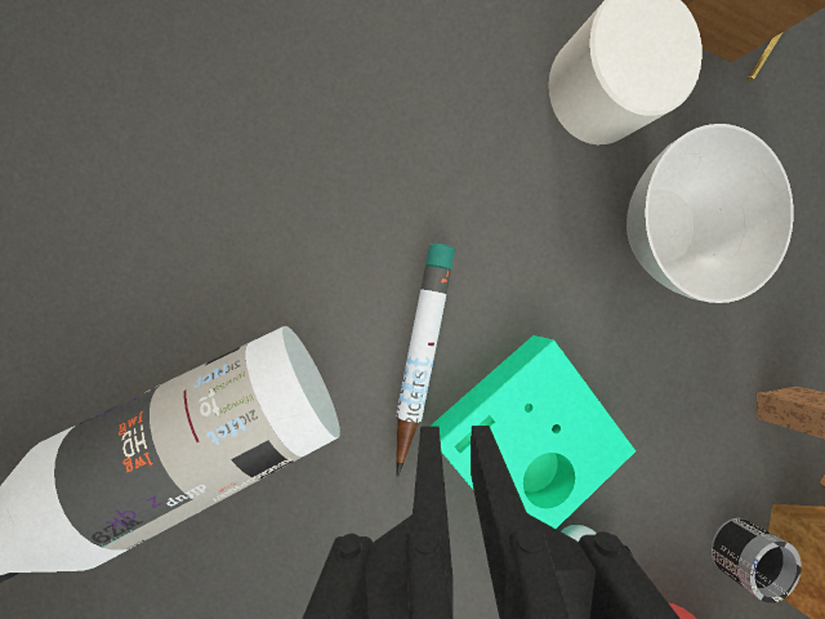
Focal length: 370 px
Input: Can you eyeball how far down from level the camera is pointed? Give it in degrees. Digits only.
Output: 79
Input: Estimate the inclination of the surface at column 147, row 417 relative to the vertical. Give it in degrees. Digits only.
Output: 46
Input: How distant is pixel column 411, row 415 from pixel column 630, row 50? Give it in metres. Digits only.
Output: 0.194
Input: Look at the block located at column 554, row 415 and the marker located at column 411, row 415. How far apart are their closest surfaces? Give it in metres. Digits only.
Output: 0.007
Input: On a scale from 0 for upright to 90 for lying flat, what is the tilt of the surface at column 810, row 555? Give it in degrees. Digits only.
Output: 0
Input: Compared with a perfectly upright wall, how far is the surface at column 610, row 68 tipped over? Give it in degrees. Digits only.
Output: 90
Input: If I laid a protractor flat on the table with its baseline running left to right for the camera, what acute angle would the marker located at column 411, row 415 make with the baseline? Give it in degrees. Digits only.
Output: 79
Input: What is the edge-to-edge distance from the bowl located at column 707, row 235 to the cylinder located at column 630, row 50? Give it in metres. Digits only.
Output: 0.013
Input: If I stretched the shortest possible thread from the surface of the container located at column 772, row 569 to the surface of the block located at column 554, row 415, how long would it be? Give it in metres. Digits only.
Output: 0.101
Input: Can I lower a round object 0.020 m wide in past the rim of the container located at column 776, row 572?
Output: Yes.
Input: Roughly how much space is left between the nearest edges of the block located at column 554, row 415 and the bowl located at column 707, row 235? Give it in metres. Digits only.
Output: 0.057
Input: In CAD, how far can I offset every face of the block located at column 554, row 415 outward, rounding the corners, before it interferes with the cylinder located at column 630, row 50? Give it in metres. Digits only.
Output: 0.109
